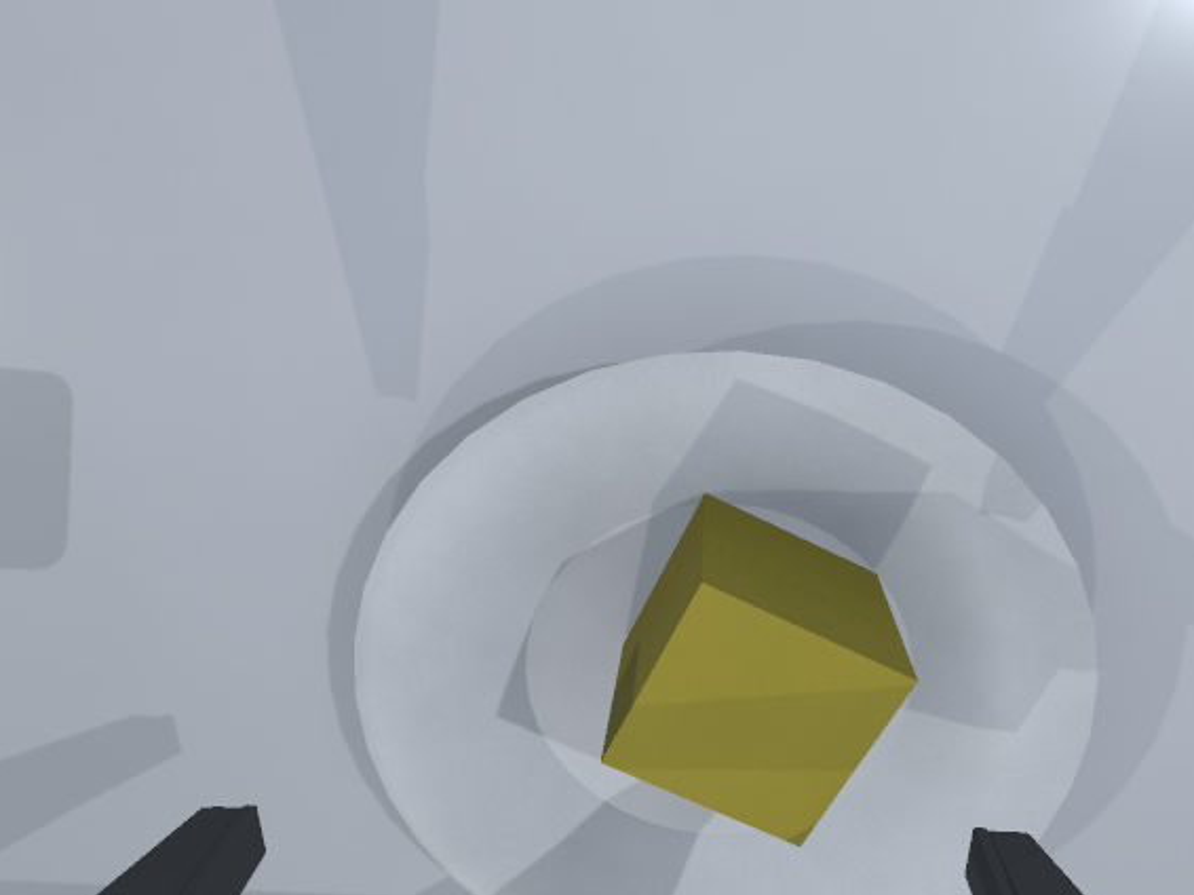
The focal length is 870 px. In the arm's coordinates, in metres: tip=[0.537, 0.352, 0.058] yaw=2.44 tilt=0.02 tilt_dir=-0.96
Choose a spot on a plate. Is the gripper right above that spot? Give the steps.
Plate: at (562, 594)
Where the gripper would land: (623, 763)
Offset right in the image ~ -0.017 m
Offset up in the image ~ 0.011 m
Image right, in the arm's axes = (cos(yaw), sin(yaw)) = (cos(2.44), sin(2.44)) = (-0.764, 0.645)
Image up, in the arm's axes = (-sin(yaw), cos(yaw)) = (-0.645, -0.764)
Move = offset right * image right + offset up * image up = -0.017 * (-0.764, 0.645) + 0.011 * (-0.645, -0.764) = (0.006, -0.019) m
Goal = tip + move = (0.537, 0.352) + (0.006, -0.019) = (0.543, 0.333) m
Length of the move = sqrt(0.006**2 + (-0.019)**2) = 0.01992 m
Lined up (within 0.02 m)? 0.01992 < 0.02, so yes
